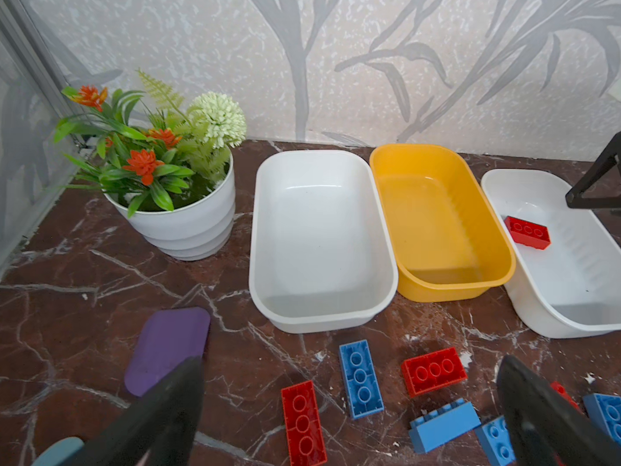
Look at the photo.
Q: If I tell someone standing where the camera is to look right of the blue brick at <434, 429> to find the red lego at <305, 443>, is that correct advice?
A: no
Q: To centre the yellow tub at <454, 254> in view, should the wrist camera pan left or right?
A: right
Q: Someone facing the camera is told to glance toward the yellow tub at <454, 254>. With 12 o'clock straight ahead, should they glance nearer 9 o'clock or 3 o'clock?
A: 9 o'clock
Q: Would swinging the camera left bring the blue brick at <434, 429> closer to the middle of the image?
A: no
